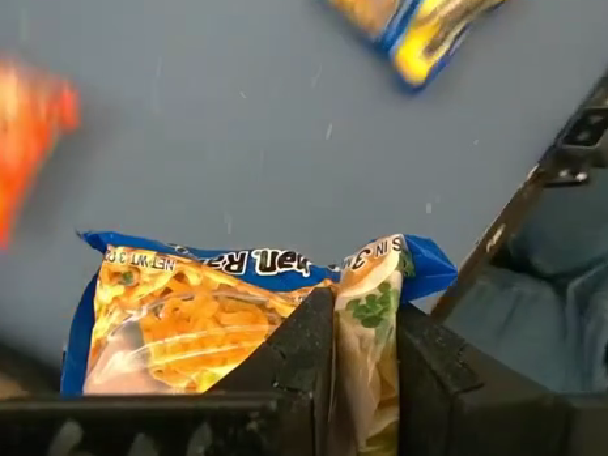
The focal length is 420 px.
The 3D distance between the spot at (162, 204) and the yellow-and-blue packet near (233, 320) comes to 0.24 meters.
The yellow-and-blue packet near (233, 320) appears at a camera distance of 0.11 meters.
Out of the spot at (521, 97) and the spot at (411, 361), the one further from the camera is the spot at (521, 97).
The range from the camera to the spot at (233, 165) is 0.33 meters.
